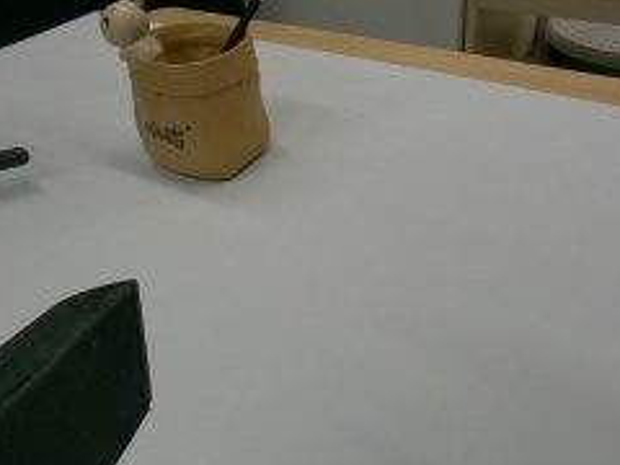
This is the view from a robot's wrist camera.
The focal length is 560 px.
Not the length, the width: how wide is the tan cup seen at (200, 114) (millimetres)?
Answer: 77
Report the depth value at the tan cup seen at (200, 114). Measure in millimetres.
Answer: 325
